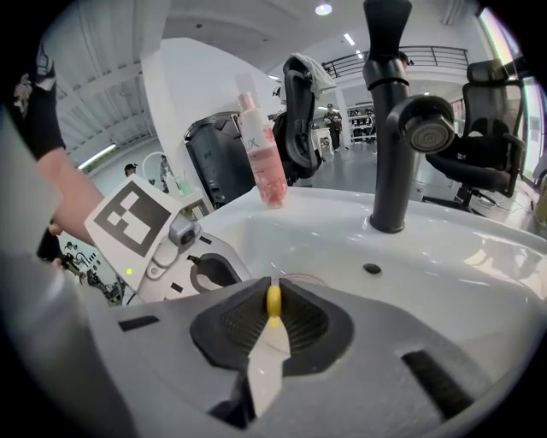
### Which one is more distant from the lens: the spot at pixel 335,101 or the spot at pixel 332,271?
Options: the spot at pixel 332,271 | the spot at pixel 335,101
the spot at pixel 335,101

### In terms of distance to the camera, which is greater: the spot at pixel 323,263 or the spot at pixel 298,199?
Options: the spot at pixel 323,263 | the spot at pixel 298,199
the spot at pixel 298,199

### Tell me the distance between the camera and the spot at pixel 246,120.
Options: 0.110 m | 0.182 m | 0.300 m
0.182 m

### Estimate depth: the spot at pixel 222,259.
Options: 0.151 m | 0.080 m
0.151 m

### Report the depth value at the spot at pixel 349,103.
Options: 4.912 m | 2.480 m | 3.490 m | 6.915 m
3.490 m

